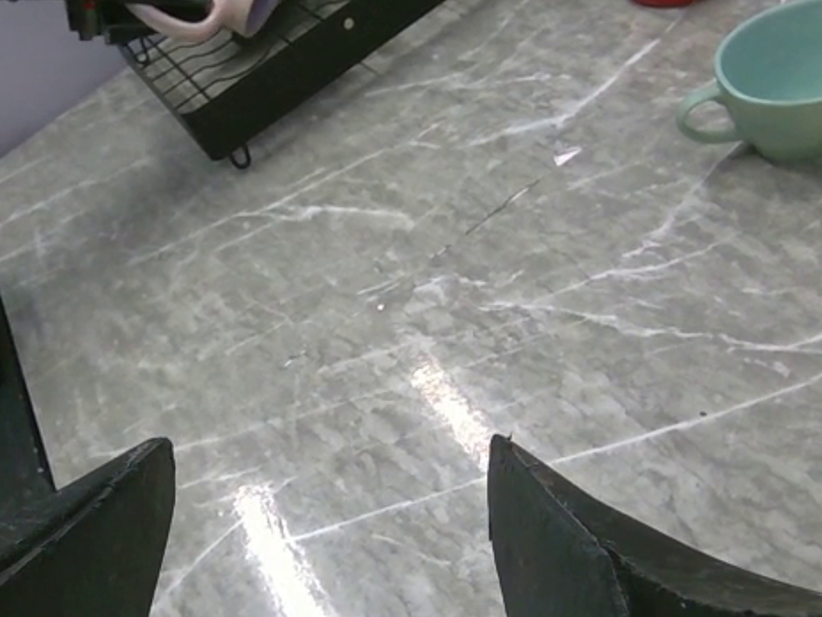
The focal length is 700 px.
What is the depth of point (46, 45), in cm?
77.3
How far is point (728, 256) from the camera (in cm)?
39.0
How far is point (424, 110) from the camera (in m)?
0.552
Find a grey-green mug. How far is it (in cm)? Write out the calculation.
Position in the image: (808, 70)
Opposite edges: (790, 2), (790, 158)
Size in pixels = 158 - 2 = 156 px
Real size ≈ 8.8 cm
Depth = focal length * real size / size in pixels = 700 * 8.8 / 156 = 39.5 cm
